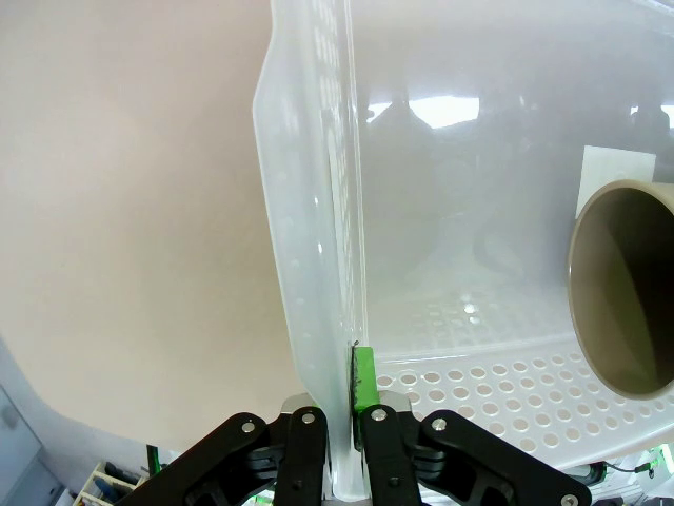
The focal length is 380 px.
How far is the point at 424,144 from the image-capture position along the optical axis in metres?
0.174

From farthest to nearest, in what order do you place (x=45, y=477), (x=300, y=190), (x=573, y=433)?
1. (x=45, y=477)
2. (x=573, y=433)
3. (x=300, y=190)

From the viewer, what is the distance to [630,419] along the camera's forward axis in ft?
0.489

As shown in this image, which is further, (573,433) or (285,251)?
(573,433)

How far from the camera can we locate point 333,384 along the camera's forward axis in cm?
10.3

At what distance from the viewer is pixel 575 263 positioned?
0.541 ft

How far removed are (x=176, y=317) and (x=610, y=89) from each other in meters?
0.297

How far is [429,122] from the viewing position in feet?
0.556

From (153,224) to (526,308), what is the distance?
0.754 feet

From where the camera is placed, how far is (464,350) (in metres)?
0.223

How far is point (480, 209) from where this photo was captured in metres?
0.182

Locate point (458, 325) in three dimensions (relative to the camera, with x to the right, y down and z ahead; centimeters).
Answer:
(7.2, 4.0, 21.7)

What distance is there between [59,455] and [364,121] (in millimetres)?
4363

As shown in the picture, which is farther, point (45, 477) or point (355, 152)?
point (45, 477)

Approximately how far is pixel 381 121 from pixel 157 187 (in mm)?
132

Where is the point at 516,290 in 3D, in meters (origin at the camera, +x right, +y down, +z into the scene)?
(0.104, 0.018, 0.203)

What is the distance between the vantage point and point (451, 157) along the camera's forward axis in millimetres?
174
